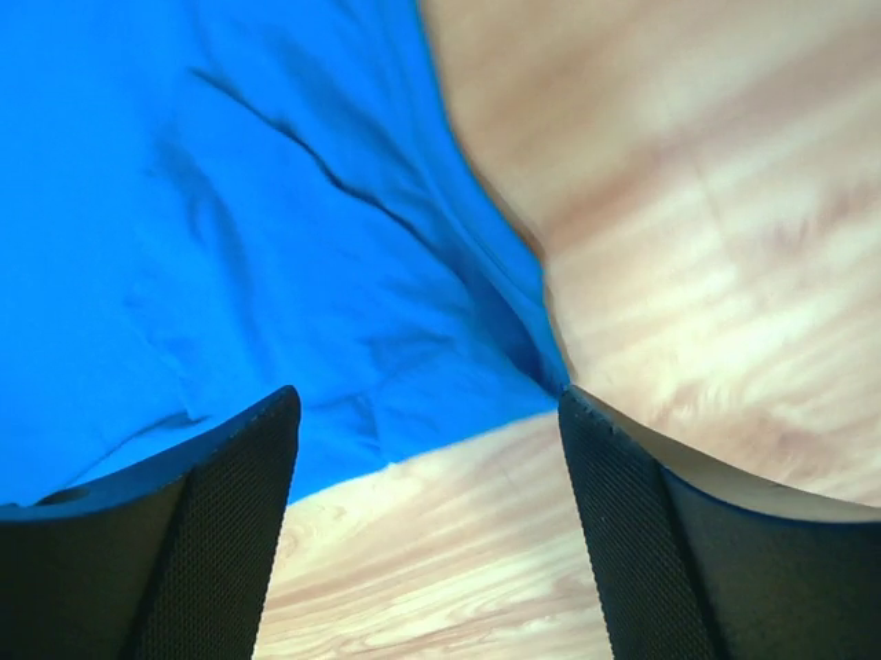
Q: What distance lies between the cloth at x=245, y=212 and the tips of the gripper in centimetres? No need to be exact. Return JSON.
A: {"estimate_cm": 17}
